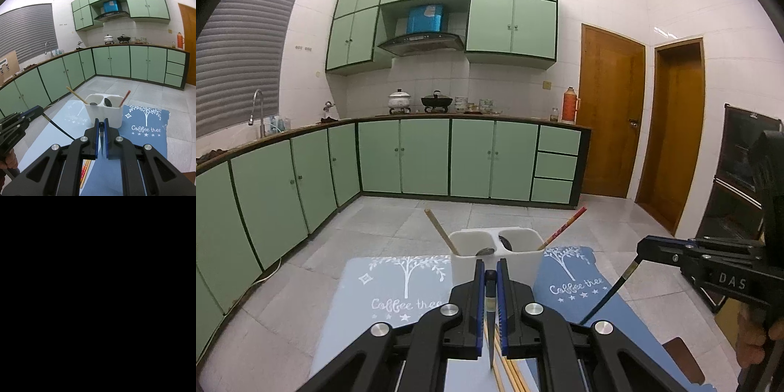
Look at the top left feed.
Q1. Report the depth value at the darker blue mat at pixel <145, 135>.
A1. The darker blue mat at pixel <145, 135> lies at roughly 0.31 m from the camera.

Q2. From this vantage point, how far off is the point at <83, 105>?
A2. The estimated depth of the point at <83, 105> from the camera is 0.55 m.

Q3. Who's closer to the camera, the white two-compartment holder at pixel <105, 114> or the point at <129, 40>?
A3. In the depth comparison of the white two-compartment holder at pixel <105, 114> and the point at <129, 40>, the closer one is the white two-compartment holder at pixel <105, 114>.

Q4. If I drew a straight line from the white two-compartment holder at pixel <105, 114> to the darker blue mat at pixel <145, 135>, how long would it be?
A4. The white two-compartment holder at pixel <105, 114> and the darker blue mat at pixel <145, 135> sit about 0.18 m from each other.

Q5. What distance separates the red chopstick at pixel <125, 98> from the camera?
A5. The red chopstick at pixel <125, 98> has a depth from the camera of 0.25 m.

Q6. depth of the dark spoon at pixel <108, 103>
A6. Seen from the camera, the dark spoon at pixel <108, 103> lies at a depth of 0.35 m.

